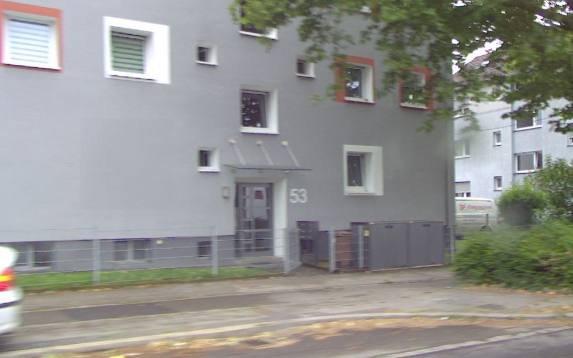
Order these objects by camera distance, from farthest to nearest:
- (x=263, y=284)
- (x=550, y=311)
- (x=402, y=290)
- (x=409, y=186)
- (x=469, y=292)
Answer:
1. (x=409, y=186)
2. (x=263, y=284)
3. (x=402, y=290)
4. (x=469, y=292)
5. (x=550, y=311)

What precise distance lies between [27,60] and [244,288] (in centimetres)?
763

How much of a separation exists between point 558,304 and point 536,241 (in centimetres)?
241

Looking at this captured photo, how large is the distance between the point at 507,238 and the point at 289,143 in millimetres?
7705

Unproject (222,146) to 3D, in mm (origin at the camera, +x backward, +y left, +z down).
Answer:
(-15108, 1756, -854)

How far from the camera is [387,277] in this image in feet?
40.2

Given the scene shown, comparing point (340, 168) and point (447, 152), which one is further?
point (447, 152)

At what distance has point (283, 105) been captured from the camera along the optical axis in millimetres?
16172

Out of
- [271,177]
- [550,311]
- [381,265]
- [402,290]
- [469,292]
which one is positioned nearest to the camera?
[550,311]

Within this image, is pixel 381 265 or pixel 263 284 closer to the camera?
pixel 263 284

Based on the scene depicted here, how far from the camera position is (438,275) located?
12.4 meters

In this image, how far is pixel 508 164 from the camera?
3193 centimetres

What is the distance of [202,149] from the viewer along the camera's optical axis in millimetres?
15642

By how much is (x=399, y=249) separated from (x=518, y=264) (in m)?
5.80

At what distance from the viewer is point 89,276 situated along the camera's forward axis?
10.9 meters

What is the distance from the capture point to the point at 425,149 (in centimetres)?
1903

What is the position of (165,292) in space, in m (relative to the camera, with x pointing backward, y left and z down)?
(-9.91, 2.22, 2.01)

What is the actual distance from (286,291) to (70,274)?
4.54m

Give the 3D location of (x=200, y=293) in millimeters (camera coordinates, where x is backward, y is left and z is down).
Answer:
(-9498, 1502, 1954)

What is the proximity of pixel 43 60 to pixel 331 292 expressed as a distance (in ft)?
29.5

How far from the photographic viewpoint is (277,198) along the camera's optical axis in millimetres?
16234

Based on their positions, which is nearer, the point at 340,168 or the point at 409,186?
the point at 340,168

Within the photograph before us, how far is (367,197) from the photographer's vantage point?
17633mm
